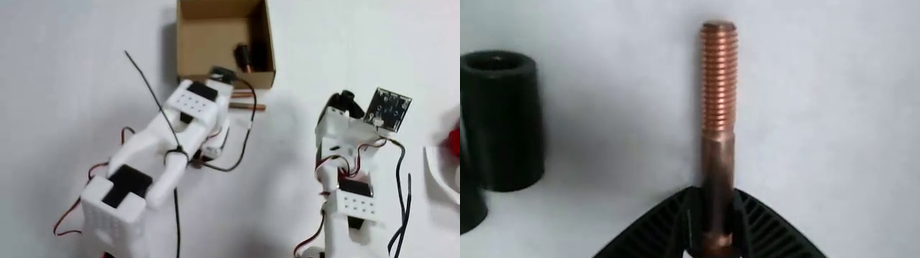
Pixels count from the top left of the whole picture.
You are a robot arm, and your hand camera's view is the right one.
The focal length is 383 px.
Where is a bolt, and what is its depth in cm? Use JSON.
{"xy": [716, 95], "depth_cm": 10.3}
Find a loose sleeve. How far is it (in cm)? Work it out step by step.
Location: (502, 117)
Endpoints: (494, 50), (511, 191)
Apparent span = √((511 − 494)² + (191 − 50)²) = 142 px
Physical span ≈ 3.8 cm
Depth = focal length × physical span / apparent span = 383 × 3.8 / 142 = 10.2 cm
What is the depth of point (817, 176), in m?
0.123
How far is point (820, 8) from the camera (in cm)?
9.7
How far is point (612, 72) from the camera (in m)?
0.102
